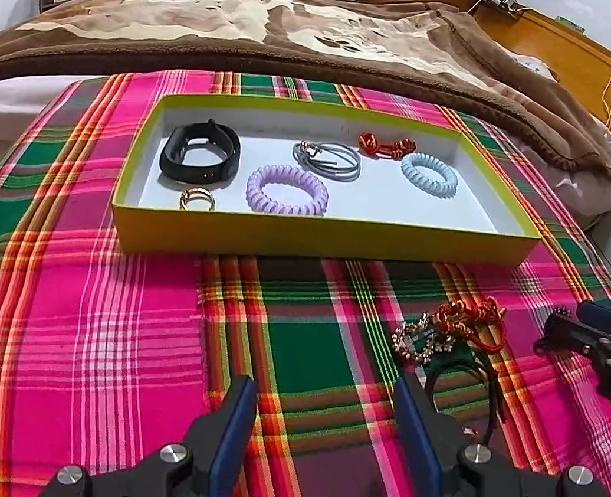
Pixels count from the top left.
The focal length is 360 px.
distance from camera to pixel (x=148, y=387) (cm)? About 13.9 centimeters.
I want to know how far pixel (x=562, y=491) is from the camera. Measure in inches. Its depth is about 2.1 inches.
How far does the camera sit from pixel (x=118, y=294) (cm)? Looks like 16.7 centimeters.
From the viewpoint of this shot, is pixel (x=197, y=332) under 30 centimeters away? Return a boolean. true
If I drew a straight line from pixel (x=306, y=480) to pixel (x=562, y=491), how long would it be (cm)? Approximately 10.1 centimeters.
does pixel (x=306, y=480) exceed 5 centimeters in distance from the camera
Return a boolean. true
